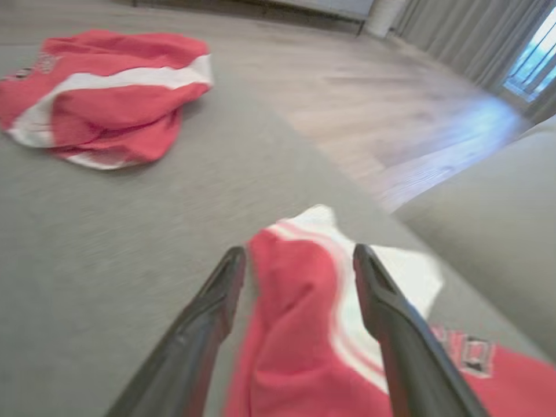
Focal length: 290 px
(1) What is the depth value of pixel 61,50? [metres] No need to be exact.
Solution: around 0.31 m
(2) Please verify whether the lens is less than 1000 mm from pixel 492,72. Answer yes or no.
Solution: no
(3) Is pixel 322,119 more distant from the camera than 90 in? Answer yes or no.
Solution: no
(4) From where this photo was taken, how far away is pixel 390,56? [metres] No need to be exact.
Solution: around 2.50 m
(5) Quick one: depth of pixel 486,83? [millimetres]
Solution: around 2801 mm
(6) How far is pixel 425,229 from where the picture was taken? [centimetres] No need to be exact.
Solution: around 44 cm
